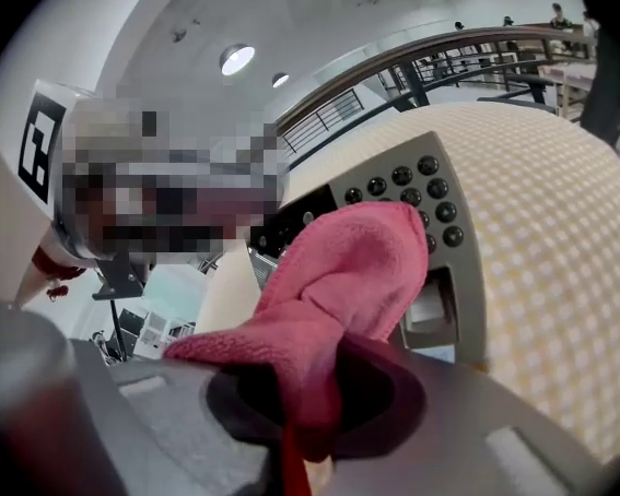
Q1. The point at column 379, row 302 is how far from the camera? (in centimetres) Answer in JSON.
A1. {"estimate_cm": 6.4}

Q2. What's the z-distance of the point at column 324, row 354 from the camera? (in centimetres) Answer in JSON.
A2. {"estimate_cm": 5.9}

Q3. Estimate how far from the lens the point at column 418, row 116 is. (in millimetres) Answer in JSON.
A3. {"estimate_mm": 348}

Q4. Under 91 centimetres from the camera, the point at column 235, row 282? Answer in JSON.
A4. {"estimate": true}

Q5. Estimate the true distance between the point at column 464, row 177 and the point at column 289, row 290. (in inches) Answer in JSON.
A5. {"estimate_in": 10.0}

